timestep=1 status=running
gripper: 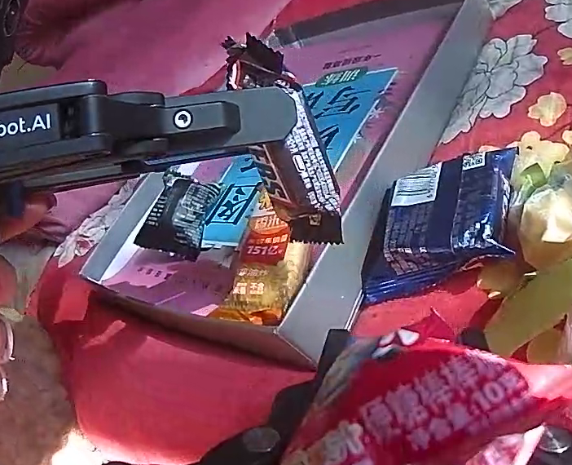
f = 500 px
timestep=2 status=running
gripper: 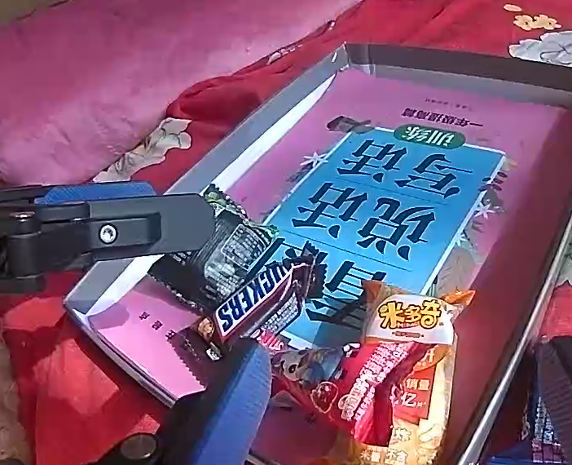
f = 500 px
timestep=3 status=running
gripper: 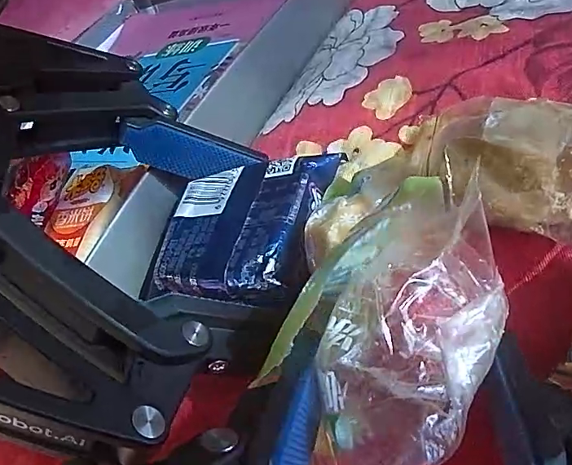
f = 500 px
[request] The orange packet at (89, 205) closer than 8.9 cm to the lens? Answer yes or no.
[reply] No.
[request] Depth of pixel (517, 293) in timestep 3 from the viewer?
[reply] Around 12.3 cm.
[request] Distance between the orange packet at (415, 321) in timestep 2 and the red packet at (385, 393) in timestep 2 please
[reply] Around 5.9 cm.
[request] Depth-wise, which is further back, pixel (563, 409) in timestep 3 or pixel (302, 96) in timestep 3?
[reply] Pixel (302, 96) in timestep 3.
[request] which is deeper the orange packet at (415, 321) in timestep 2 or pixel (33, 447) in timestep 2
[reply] Pixel (33, 447) in timestep 2.
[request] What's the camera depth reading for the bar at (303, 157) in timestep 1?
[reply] Around 16.9 cm.
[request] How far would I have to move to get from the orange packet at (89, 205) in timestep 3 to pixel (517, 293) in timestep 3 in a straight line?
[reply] Around 16.5 cm.
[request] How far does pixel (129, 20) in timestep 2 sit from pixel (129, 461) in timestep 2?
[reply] Around 46.0 cm.
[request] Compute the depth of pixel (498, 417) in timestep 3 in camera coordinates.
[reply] Around 8.7 cm.
